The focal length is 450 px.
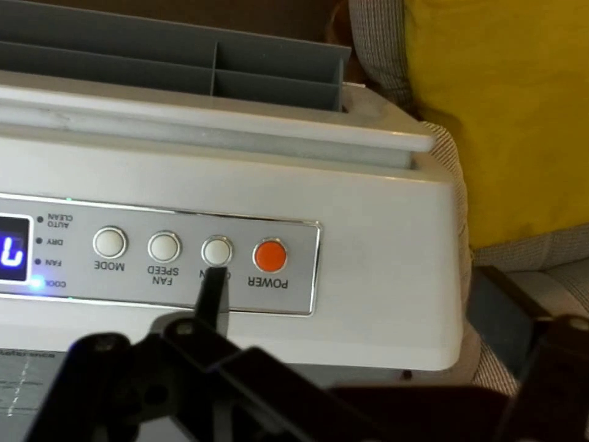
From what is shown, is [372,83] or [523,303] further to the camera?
[372,83]

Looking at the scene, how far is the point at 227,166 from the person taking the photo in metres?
0.22

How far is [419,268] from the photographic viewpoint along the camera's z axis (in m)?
0.24

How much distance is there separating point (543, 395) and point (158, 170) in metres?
0.18

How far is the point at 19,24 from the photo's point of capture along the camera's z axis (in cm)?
26.1

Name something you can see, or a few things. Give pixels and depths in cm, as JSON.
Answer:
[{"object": "orange power button", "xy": [270, 256], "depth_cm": 22.7}, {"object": "white button", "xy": [218, 251], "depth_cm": 22.2}]

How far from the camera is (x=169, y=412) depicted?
0.11 meters

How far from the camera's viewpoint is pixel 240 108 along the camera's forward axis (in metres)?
0.23

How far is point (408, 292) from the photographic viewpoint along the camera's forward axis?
9.58 inches

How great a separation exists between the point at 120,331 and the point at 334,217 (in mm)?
121

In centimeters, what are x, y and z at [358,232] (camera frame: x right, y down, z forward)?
(3.3, 0.6, 23.4)

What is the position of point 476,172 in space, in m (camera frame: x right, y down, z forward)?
(0.214, -0.057, 0.546)

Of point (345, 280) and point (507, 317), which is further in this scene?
point (345, 280)

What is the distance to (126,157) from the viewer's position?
21.1 centimetres

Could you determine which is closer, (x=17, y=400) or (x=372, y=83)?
(x=17, y=400)

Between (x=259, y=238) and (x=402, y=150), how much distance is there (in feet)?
0.30

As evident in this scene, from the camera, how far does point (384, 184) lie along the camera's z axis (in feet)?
0.77

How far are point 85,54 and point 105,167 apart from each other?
9.7 cm
